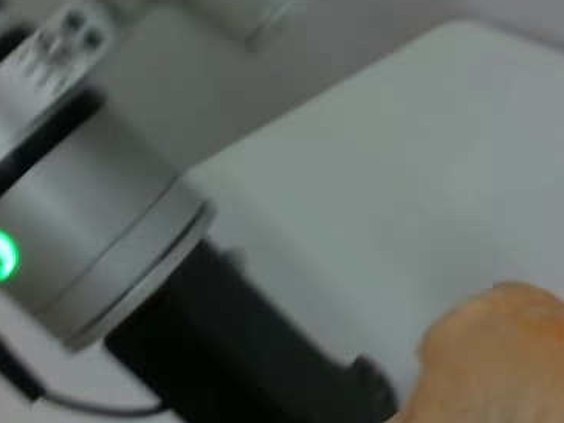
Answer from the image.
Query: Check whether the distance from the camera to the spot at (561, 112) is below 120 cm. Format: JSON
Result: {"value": true}
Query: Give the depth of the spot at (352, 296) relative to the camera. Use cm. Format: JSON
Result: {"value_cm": 52.4}
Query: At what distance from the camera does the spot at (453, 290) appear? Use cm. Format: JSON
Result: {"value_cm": 49.8}
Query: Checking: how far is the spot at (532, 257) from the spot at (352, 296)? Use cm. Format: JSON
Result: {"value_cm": 10.0}
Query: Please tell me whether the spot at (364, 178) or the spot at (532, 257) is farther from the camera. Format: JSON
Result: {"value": "spot at (364, 178)"}
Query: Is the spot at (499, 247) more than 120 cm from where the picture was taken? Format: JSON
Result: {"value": false}
